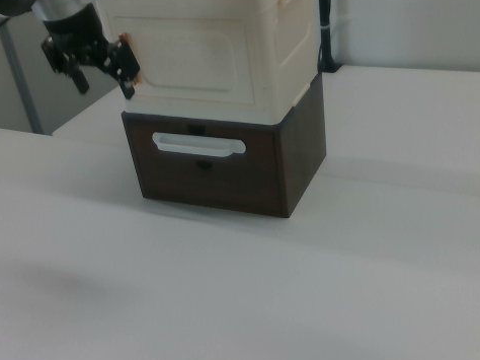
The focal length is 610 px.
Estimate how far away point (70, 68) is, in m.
0.961
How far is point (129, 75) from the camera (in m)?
0.934
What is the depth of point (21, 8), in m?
0.750
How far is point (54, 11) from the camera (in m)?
0.837
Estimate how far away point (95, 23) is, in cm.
89.3
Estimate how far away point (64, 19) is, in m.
0.875
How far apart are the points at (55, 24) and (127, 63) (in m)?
0.115
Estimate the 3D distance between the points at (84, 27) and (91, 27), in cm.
1.3
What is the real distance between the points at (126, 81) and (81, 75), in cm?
9.6
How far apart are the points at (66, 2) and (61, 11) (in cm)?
1.5
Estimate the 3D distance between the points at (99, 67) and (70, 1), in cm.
12.2
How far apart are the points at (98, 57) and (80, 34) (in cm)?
5.4
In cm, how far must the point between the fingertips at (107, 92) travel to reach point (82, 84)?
4.5
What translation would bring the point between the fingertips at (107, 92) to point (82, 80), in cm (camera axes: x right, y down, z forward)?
-4.2, -2.0, 0.2
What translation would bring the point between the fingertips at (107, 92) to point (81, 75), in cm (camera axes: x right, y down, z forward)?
-4.3, -2.8, -0.2
